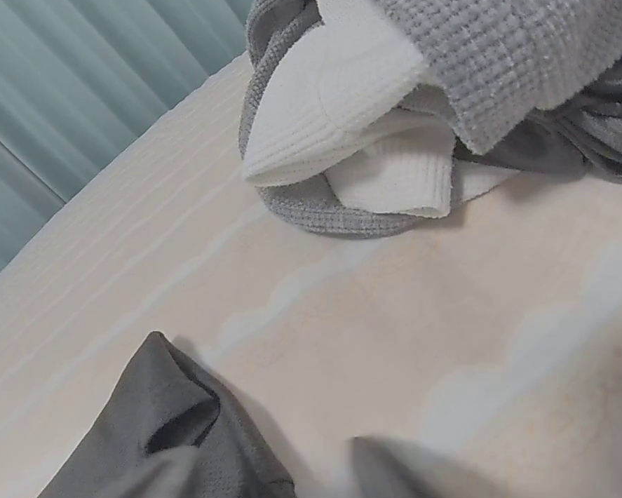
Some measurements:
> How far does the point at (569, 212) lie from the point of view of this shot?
4.1 in from the camera.
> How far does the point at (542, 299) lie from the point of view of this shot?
3.6 in from the camera.
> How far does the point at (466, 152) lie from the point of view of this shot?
4.9 in from the camera.
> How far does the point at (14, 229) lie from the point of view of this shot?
50.3 in from the camera.
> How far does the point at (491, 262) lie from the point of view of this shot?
4.3 in from the camera.
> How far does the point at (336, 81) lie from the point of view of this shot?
4.4 in from the camera.
